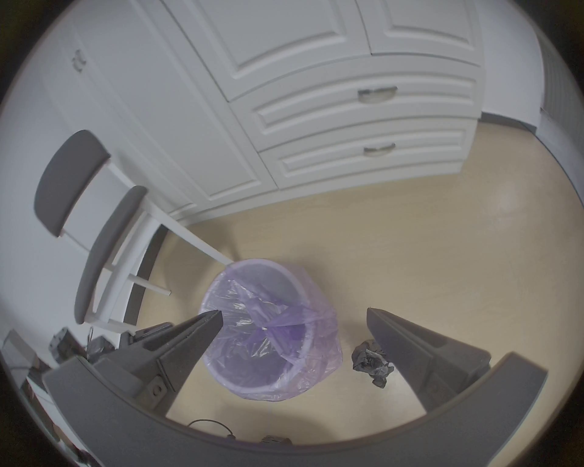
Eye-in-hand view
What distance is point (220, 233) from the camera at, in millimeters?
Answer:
Roughly 761 mm.
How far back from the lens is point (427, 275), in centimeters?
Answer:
Roughly 35.3 cm.
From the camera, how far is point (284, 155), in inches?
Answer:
19.9 in or so.
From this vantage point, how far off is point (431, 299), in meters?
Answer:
Approximately 0.315 m.
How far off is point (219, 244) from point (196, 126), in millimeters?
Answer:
About 511 mm.
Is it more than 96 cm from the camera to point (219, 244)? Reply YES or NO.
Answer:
NO
